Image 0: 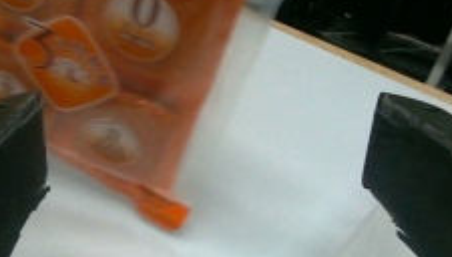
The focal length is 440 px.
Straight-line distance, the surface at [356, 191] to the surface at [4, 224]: 334 millimetres.
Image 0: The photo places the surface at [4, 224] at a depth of 75 millimetres.
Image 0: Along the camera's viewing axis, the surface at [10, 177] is 76 millimetres out.
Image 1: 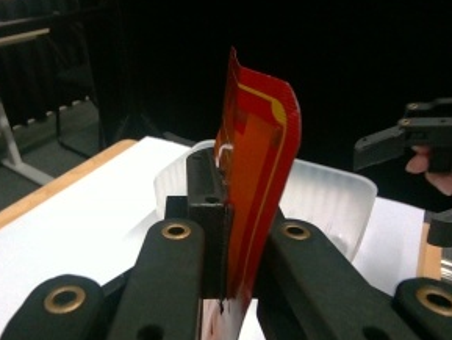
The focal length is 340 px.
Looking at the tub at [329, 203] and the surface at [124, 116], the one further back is the surface at [124, 116].
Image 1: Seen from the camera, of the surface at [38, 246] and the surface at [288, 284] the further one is the surface at [38, 246].
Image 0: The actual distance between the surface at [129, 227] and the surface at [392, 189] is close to 236 millimetres.
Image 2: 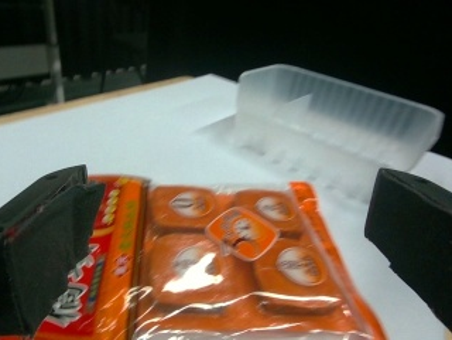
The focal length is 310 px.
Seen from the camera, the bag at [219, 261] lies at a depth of 229 millimetres.
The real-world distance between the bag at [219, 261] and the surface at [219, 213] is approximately 54 millimetres.
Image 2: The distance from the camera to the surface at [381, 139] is 459 millimetres.
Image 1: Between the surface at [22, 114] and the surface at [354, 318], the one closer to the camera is the surface at [354, 318].
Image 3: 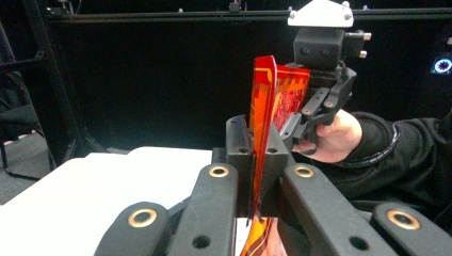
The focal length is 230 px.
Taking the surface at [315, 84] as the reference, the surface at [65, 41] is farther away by 993 millimetres.
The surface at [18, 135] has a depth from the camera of 2118 millimetres.
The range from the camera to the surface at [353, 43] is 242 millimetres.
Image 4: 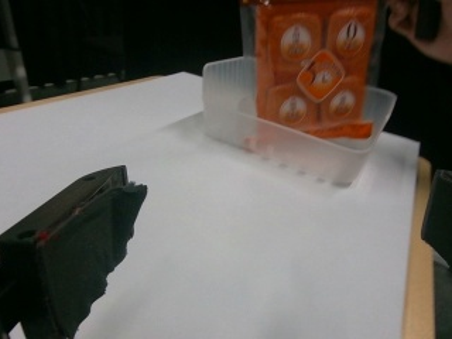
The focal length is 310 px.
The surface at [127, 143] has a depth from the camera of 392 millimetres.
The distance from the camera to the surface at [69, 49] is 2287 millimetres.
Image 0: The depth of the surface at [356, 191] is 375 millimetres.
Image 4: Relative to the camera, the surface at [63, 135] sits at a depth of 392 millimetres.
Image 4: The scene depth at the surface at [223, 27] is 1331 millimetres.
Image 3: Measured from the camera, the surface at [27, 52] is 1211 millimetres away.
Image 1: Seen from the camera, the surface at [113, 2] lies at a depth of 1330 millimetres.
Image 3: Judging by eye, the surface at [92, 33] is 1189 millimetres from the camera.
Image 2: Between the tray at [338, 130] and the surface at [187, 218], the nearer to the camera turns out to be the surface at [187, 218].
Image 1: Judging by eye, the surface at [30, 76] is 2165 millimetres from the camera.
